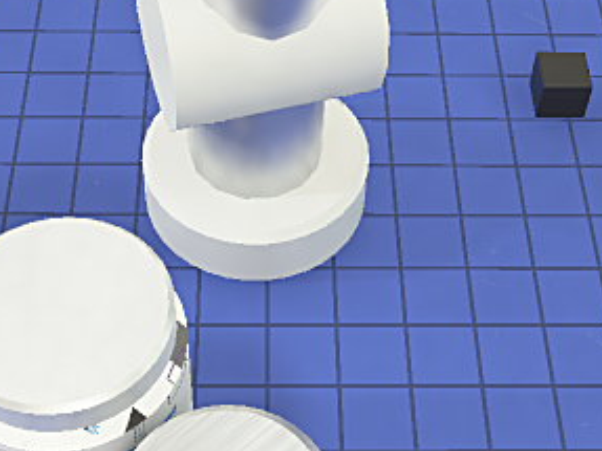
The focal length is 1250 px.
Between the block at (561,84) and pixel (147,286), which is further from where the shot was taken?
The block at (561,84).

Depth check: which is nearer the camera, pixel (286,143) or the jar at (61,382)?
The jar at (61,382).

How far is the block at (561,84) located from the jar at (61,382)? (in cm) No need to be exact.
33cm.

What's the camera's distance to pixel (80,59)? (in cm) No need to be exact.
64cm.

